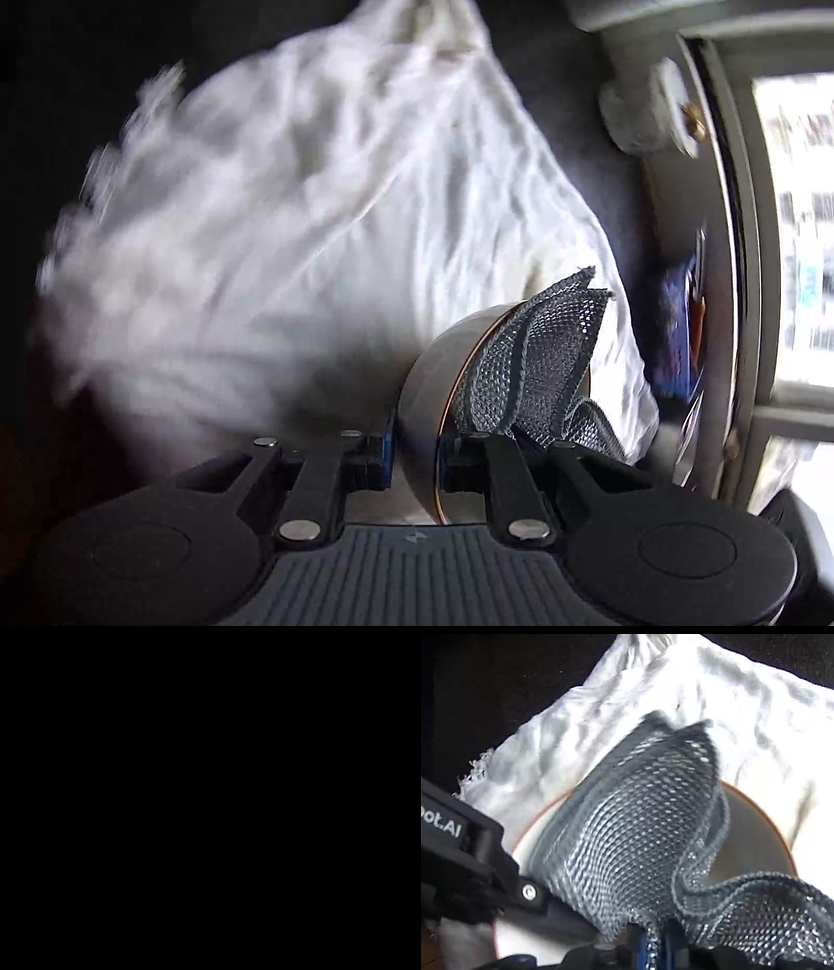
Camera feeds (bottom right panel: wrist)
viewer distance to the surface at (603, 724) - 260 mm
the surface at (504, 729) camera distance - 308 mm
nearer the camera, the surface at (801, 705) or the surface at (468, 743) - the surface at (801, 705)
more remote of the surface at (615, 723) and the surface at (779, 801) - the surface at (615, 723)
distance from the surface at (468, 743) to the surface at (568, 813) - 222 mm
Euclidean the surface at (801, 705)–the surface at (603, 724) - 133 mm
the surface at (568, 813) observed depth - 136 mm
